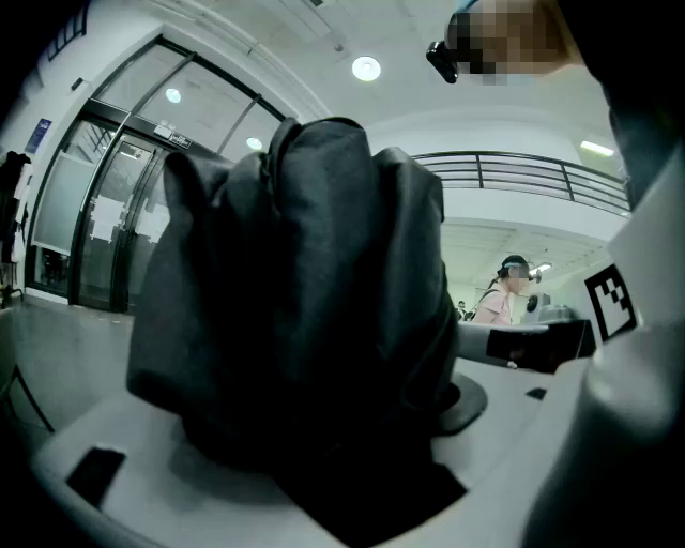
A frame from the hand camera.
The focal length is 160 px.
Estimate the camera's range to the spot at (474, 174). 5.8 ft.
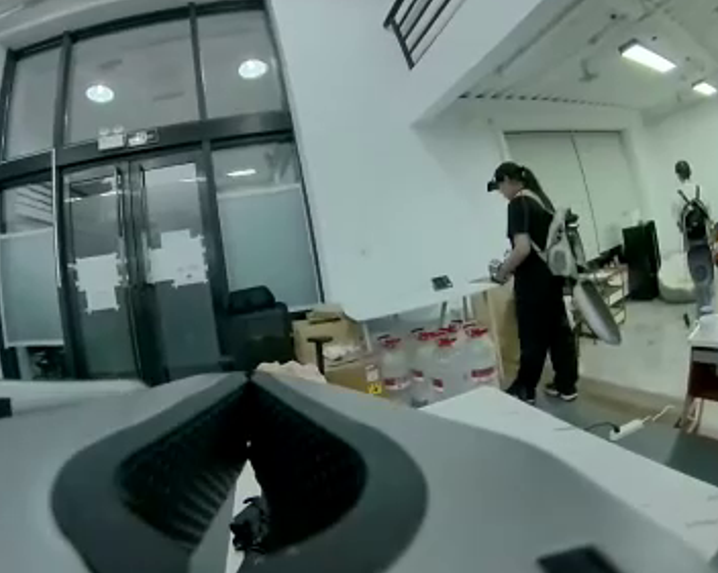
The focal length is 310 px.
Estimate the camera's range to the spot at (459, 178). 10.5 ft.
